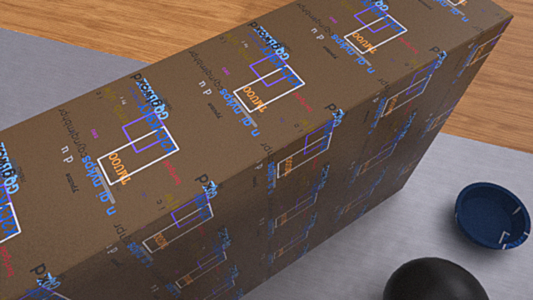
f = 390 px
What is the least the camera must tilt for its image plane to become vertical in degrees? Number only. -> 58
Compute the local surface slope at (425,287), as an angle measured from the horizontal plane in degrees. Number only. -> 30
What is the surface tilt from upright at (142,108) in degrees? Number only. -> 90
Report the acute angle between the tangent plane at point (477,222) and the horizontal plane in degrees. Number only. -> 0
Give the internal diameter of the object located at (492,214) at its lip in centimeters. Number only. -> 5
